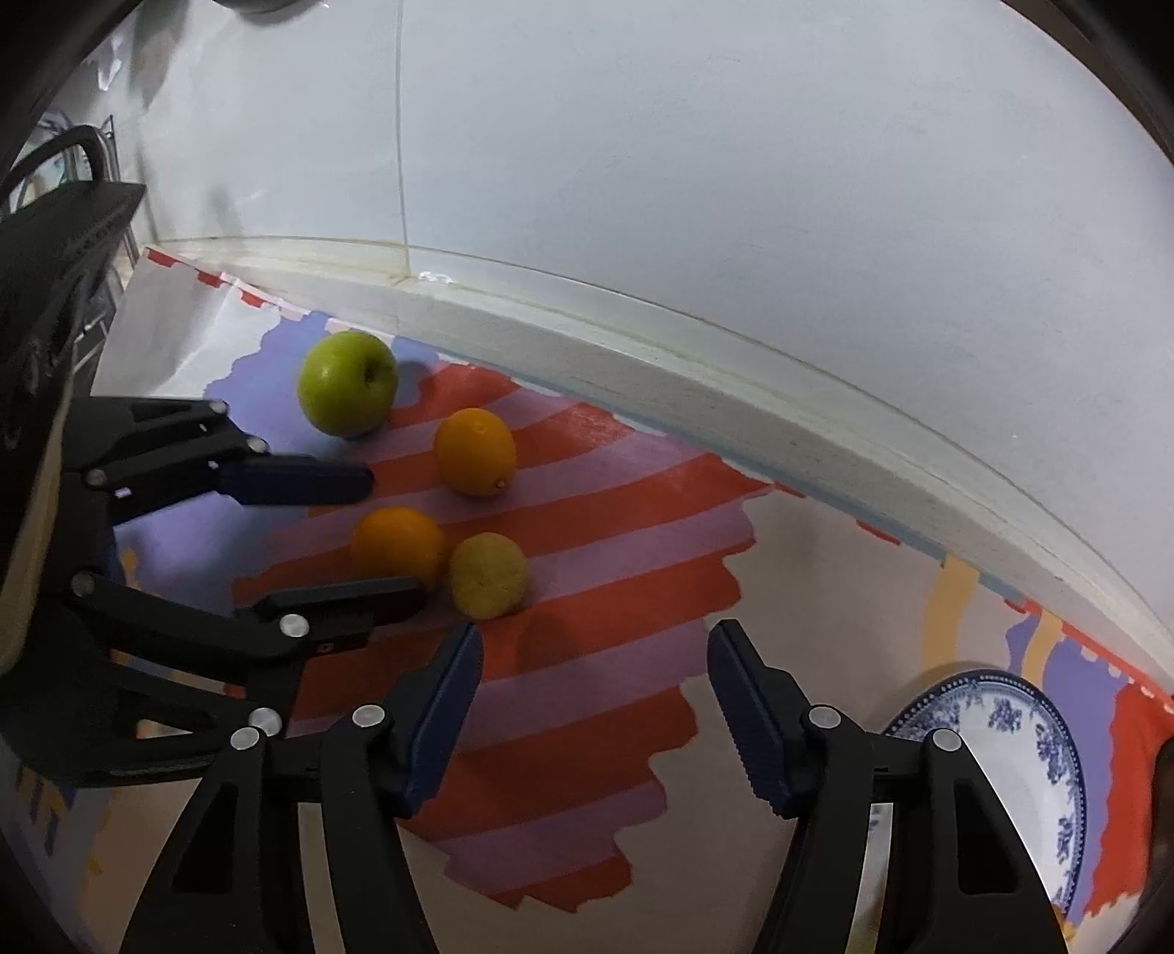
1. Any idea how wide the small yellow fruit is?
(A) 2.6cm (B) 6.4cm (C) 9.9cm (D) 4.1cm
A
2. Which is farther out, the green apple or the small yellow fruit?
(A) the small yellow fruit (B) the green apple
B
3. what is distance between the green apple at (347, 382) and the small yellow fruit at (486, 574)
(A) 21.4cm (B) 10.3cm (C) 44.2cm
B
